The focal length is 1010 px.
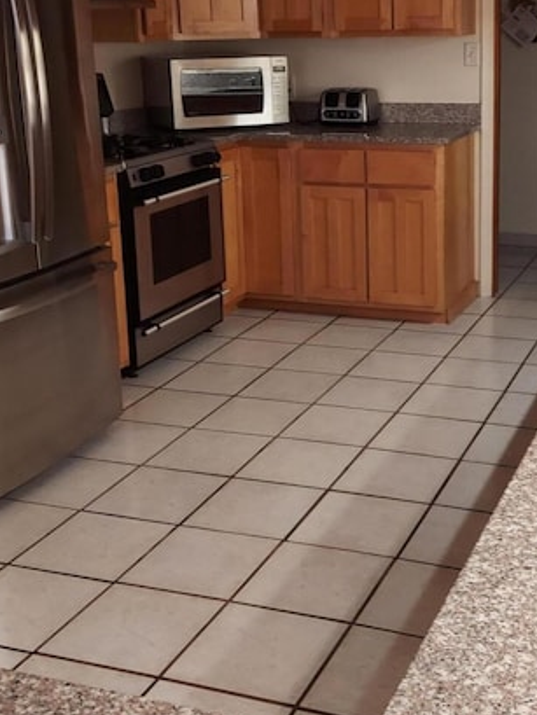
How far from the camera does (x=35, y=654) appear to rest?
2472 mm

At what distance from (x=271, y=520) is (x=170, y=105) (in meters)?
2.65

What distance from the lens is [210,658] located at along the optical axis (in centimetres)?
241

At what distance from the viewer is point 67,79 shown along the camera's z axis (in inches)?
125

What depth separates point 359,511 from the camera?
9.88 ft

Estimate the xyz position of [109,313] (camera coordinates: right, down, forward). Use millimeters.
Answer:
(-546, -158, 3577)

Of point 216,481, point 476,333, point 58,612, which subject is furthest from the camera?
point 476,333

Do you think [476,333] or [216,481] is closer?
[216,481]

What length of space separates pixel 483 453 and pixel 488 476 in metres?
0.17

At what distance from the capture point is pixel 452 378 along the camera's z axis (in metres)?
4.04

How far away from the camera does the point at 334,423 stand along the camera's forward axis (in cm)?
366

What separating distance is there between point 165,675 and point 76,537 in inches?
29.2

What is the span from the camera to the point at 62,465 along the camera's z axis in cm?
348

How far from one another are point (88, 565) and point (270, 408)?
1168 millimetres

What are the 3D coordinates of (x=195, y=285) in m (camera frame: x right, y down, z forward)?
(-0.32, -0.33, 4.56)

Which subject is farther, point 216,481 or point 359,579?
point 216,481

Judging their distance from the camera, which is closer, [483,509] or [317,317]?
[483,509]

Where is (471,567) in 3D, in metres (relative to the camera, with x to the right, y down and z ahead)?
(0.20, 0.21, 1.01)

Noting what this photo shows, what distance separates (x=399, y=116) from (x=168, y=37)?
124 cm

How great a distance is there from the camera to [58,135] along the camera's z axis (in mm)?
3159

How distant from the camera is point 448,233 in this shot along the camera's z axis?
4.69m

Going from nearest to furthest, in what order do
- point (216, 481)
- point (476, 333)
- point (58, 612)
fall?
point (58, 612), point (216, 481), point (476, 333)

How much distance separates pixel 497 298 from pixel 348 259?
2.87 ft
